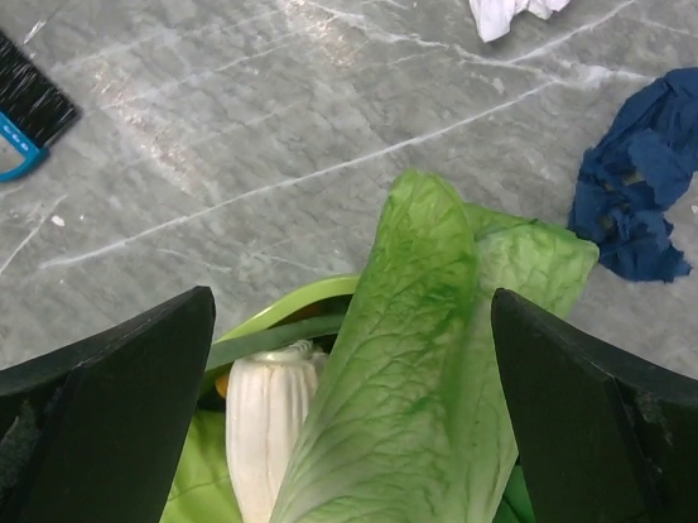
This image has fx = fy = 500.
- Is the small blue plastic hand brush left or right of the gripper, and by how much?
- 21.0 cm left
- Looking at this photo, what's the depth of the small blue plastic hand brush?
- 28.7 cm
